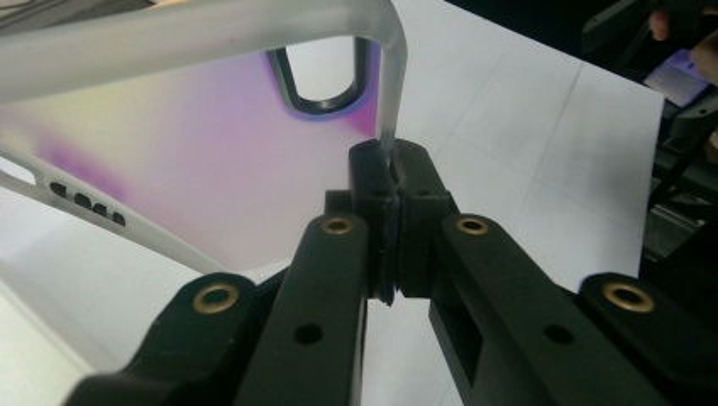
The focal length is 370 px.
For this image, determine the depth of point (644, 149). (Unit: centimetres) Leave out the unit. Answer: 40.6
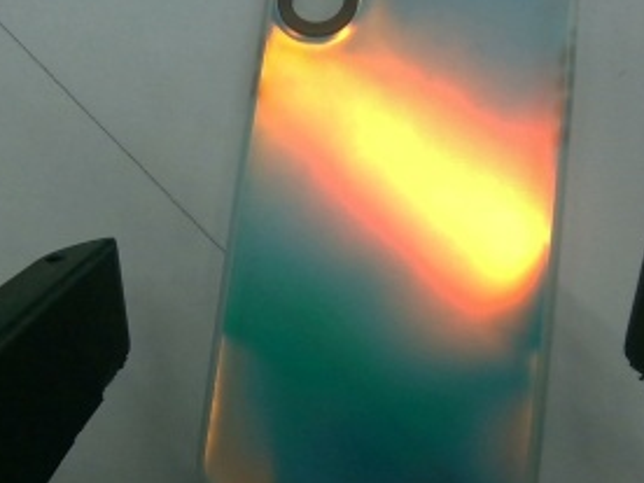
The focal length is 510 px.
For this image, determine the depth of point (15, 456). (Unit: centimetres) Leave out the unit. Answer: 6.3
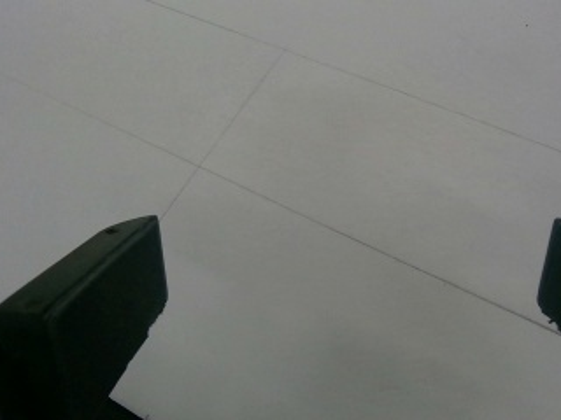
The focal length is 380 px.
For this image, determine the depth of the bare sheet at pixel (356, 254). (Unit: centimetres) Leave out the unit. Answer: 17.8
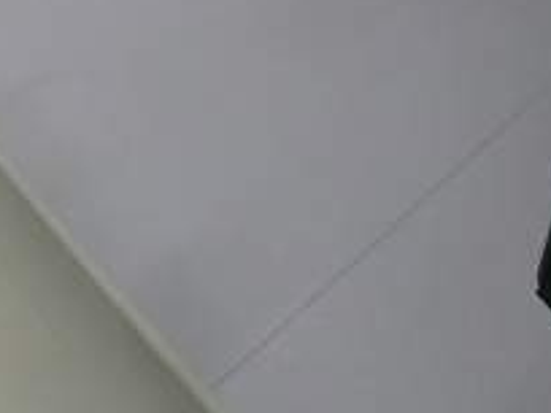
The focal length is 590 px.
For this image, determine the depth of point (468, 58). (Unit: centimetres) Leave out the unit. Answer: 36.8
